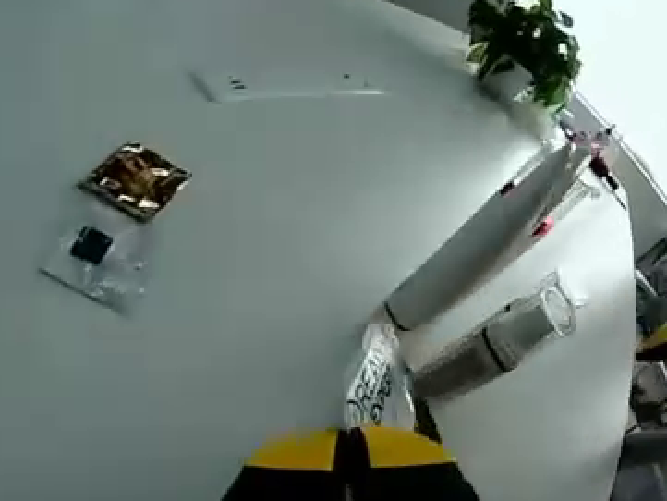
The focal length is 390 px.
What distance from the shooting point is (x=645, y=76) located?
159.4 centimetres

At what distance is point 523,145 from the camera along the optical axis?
31.18 inches

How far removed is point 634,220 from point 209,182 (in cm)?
254.6

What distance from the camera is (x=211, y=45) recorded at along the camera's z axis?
411 millimetres

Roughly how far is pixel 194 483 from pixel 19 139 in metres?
0.265

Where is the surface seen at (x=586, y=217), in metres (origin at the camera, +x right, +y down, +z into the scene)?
(0.577, -0.076, 0.753)

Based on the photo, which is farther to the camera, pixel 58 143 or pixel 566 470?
pixel 566 470

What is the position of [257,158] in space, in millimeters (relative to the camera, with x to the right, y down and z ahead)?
(-65, -79, 322)

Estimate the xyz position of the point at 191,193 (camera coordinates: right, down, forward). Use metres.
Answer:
(-0.102, -0.041, 0.265)

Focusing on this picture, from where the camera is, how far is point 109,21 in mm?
354

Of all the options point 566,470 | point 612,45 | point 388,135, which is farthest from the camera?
point 612,45

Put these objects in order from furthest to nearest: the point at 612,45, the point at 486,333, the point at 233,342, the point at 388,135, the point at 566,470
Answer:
the point at 612,45
the point at 388,135
the point at 566,470
the point at 233,342
the point at 486,333

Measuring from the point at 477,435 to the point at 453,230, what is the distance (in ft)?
0.718

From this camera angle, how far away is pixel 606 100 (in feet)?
6.010

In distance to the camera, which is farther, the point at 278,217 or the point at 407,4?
the point at 407,4

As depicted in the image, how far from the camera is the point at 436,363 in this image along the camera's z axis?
223 millimetres

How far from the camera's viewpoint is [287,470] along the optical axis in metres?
0.081

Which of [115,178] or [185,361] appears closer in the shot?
[185,361]

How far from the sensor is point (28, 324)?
15.8cm

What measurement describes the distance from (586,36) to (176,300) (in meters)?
2.630

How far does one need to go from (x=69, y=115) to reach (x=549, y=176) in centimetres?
33.2

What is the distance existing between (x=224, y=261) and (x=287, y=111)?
21.1 centimetres

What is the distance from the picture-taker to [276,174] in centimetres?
32.0
